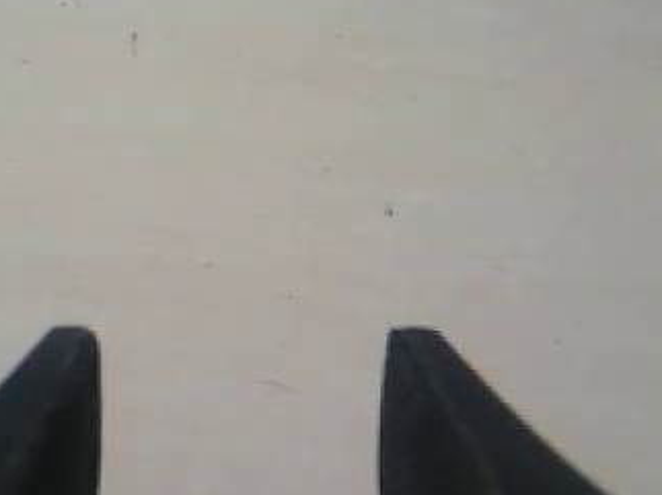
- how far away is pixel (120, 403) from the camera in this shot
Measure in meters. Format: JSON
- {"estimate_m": 0.33}
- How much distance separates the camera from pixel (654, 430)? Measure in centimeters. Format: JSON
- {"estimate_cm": 35}
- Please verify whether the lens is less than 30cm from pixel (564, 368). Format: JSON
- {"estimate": false}
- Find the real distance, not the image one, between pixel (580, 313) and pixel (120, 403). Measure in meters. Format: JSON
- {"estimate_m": 0.17}
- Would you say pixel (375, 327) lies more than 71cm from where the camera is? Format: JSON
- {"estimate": false}
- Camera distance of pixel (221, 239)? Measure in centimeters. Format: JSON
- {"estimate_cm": 40}
